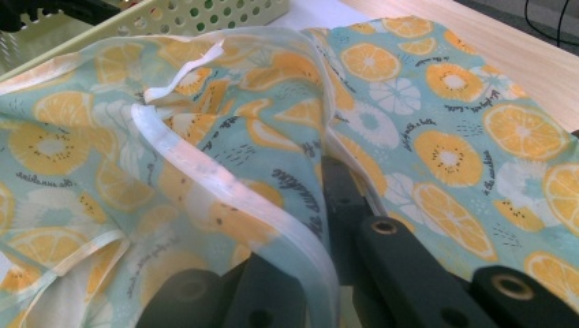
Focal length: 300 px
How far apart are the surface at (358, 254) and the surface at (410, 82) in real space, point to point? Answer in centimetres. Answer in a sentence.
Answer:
Measured point to point, the surface at (358, 254) and the surface at (410, 82) are 21.3cm apart.
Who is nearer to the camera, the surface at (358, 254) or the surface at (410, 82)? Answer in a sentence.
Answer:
Comparing the surface at (358, 254) with the surface at (410, 82), the nearer to the camera is the surface at (358, 254).
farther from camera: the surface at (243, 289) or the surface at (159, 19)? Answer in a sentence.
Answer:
Measured from the camera, the farther of the surface at (243, 289) and the surface at (159, 19) is the surface at (159, 19).
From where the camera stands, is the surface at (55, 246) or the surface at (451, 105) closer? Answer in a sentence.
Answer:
Of the surface at (451, 105) and the surface at (55, 246), the one nearer the lens is the surface at (55, 246).
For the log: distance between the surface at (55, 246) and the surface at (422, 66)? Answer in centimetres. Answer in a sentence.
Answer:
The distance separating the surface at (55, 246) and the surface at (422, 66) is roughly 30.0cm.
